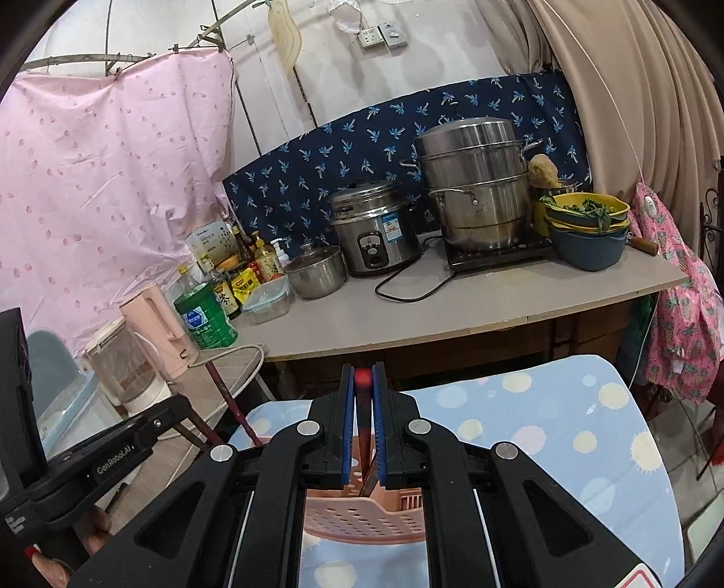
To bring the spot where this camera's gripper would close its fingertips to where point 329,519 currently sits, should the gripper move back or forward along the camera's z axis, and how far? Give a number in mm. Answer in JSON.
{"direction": "forward", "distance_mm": 77}

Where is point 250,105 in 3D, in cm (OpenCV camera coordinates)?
(-50.9, -89.1, 94.8)

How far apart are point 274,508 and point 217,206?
1.266m

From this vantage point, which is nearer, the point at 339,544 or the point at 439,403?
the point at 339,544

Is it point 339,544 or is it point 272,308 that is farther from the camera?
point 272,308

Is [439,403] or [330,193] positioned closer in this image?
[439,403]

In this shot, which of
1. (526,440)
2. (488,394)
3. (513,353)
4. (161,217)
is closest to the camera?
(526,440)

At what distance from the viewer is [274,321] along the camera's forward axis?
791mm

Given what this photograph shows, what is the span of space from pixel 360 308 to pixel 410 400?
1.960 ft

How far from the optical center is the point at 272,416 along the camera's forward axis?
1.613 ft

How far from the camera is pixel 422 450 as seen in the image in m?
0.071

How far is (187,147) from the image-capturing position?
2.579 ft

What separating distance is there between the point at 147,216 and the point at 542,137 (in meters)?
1.368

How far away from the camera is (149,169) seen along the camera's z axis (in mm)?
697

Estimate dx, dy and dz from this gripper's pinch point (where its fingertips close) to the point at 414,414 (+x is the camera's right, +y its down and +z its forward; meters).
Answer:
(0.016, 0.001, -0.041)

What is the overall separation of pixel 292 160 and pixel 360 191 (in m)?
0.428

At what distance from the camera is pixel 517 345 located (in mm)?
610

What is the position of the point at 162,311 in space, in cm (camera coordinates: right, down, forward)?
(-48.4, 1.8, 54.7)

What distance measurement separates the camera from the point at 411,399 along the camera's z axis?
0.317ft

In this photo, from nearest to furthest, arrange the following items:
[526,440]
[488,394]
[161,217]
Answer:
[526,440] < [488,394] < [161,217]

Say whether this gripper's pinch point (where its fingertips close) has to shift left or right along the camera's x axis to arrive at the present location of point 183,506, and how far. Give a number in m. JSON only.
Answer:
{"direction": "left", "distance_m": 0.047}

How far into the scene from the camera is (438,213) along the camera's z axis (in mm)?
696

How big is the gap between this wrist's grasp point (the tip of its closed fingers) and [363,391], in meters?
0.016

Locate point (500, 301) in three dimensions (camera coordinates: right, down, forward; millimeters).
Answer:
(280, -5, 530)

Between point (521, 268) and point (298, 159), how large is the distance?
0.863 metres

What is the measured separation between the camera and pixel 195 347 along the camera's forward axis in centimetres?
69.2

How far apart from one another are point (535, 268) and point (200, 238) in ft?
3.721
